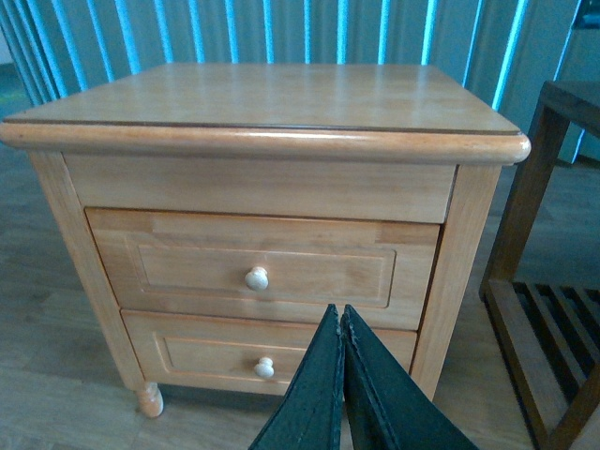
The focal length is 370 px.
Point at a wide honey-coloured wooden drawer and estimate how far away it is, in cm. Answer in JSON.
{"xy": [170, 262], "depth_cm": 42.1}
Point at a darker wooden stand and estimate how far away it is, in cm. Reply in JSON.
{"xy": [547, 325], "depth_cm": 70.9}
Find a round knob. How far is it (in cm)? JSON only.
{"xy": [257, 280], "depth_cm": 39.6}
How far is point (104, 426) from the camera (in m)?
0.62
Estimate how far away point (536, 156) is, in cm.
66.8
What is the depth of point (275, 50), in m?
1.54
